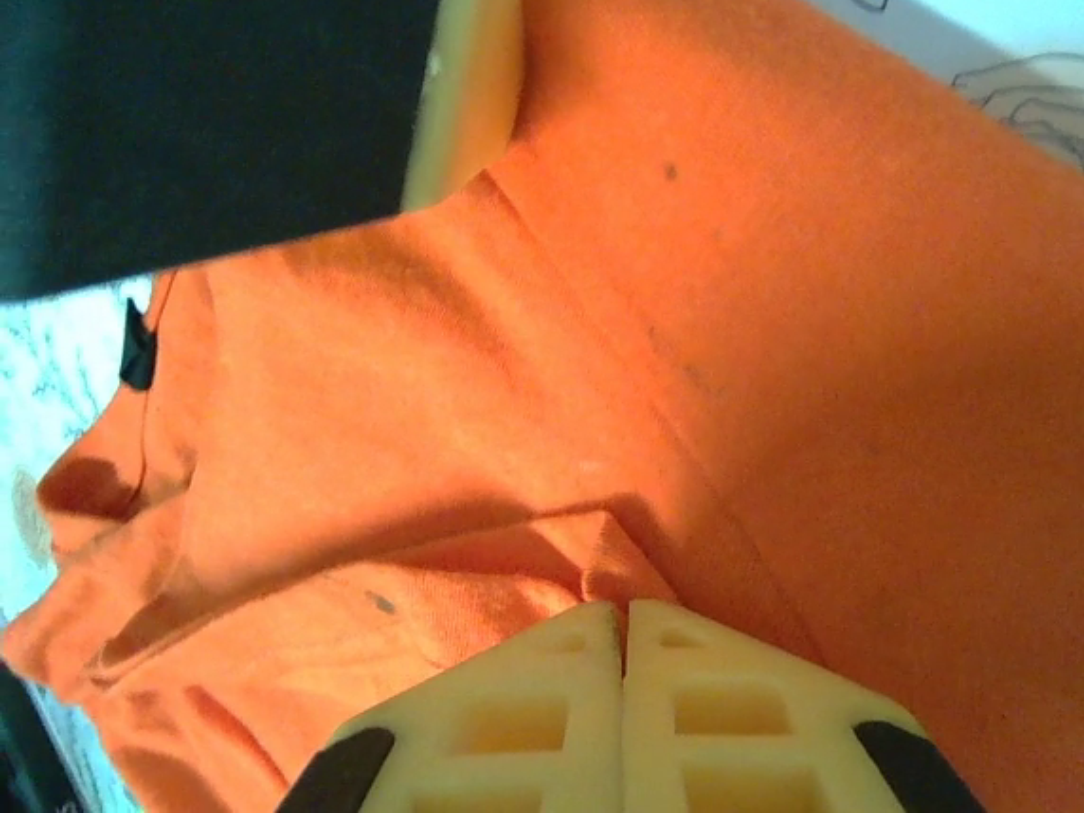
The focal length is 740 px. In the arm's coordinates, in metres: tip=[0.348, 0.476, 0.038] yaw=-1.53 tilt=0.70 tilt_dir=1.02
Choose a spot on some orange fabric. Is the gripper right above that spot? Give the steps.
Orange fabric: at (777, 349)
Spot straight below the gripper: (676, 602)
Error right in the picture: about 0.014 m
Error up in the picture: about 0.036 m
Picture right, in the arm's axes = (cos(yaw), sin(yaw)) = (cos(-1.53), sin(-1.53)) = (0.041, -0.999)
Picture up, in the arm's axes = (-sin(yaw), cos(yaw)) = (0.999, 0.041)
Move = error right * picture right + error up * picture up = 0.014 * (0.041, -0.999) + 0.036 * (0.999, 0.041) = (0.037, -0.013) m
Goal = tip + move = (0.348, 0.476) + (0.037, -0.013) = (0.385, 0.463) m
Length of the move = sqrt(0.037^2 + (-0.013)^2) = 0.039 m
Lined up (within 0.02 m)? 0.039 >= 0.02, so no
